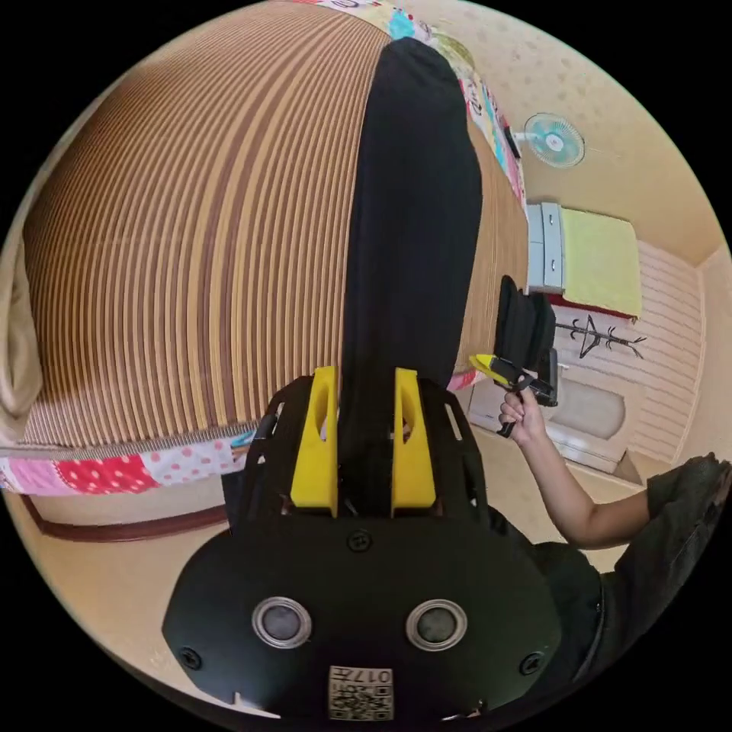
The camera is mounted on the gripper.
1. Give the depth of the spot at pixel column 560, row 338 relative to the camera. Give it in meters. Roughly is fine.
2.10 m
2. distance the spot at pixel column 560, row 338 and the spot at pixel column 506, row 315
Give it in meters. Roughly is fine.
2.39 m
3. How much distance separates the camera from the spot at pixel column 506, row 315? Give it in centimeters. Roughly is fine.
72 cm
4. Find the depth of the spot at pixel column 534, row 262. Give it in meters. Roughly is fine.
1.77 m
